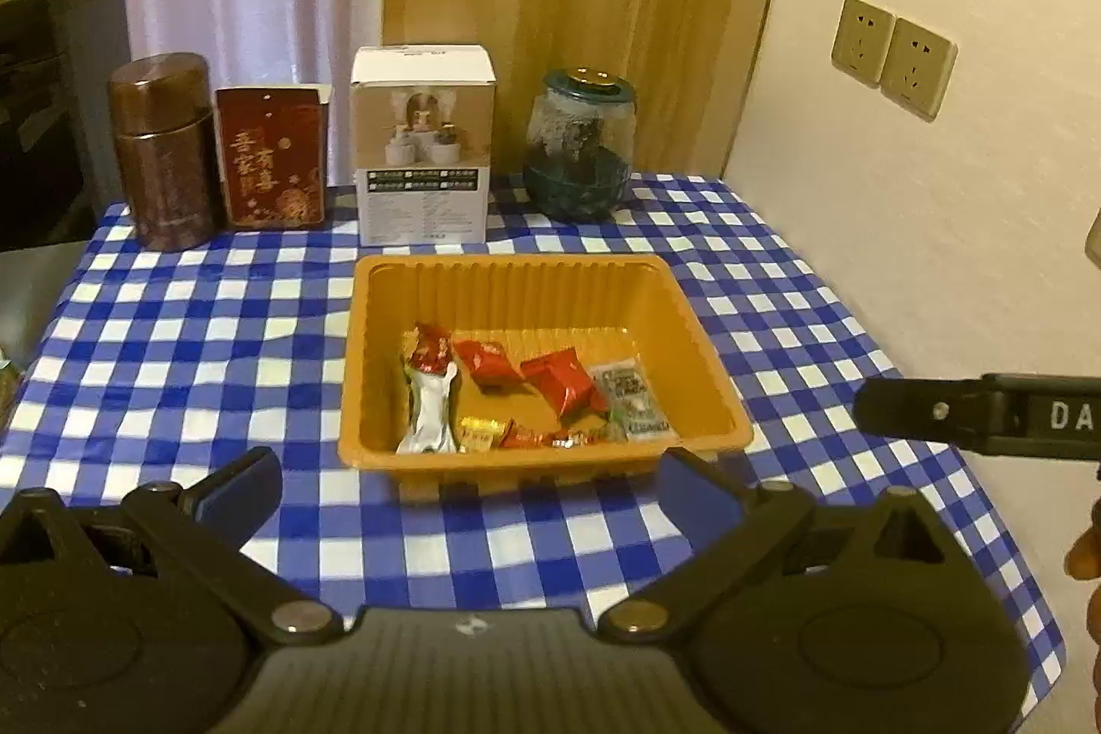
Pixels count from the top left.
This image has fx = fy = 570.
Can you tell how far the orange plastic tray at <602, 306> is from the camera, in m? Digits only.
0.507
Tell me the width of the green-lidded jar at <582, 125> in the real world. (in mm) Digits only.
117
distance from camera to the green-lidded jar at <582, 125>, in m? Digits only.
0.571
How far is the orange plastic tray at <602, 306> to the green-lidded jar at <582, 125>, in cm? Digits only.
20.0
